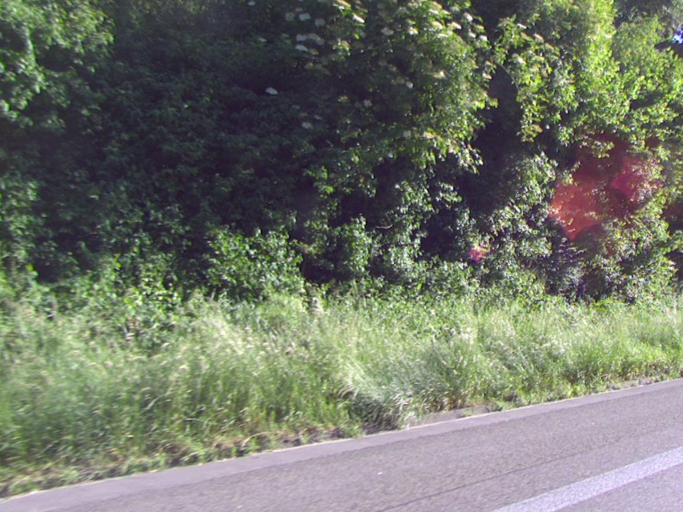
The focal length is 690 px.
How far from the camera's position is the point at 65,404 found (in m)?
6.05

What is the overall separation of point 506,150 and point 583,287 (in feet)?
18.4

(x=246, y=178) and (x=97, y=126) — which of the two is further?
(x=246, y=178)

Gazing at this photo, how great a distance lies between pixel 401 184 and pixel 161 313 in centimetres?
583

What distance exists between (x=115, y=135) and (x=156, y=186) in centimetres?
206

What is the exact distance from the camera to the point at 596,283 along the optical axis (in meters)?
19.8

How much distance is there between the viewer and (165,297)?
10.5 meters

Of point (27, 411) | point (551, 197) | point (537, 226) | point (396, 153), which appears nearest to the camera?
point (27, 411)

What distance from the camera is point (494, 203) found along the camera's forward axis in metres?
16.1

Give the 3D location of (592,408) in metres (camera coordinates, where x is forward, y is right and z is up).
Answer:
(9.06, 3.39, -1.98)

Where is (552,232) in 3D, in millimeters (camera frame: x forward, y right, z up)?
(17964, 5570, 607)

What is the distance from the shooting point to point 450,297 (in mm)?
13969

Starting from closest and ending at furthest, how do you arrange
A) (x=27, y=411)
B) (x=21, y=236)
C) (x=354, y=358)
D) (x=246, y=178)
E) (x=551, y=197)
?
(x=27, y=411)
(x=354, y=358)
(x=21, y=236)
(x=246, y=178)
(x=551, y=197)

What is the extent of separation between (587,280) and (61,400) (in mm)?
16295

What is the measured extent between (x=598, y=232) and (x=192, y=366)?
49.3ft

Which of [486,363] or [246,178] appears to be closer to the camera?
[486,363]

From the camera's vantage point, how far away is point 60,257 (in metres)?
9.59

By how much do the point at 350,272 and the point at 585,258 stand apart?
342 inches

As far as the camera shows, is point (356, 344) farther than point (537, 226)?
No

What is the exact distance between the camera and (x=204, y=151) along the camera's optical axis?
37.3 ft

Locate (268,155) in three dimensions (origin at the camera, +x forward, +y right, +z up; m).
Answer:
(11.81, -1.23, 1.63)

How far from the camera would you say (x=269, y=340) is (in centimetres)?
848

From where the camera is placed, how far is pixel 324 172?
11.7 m
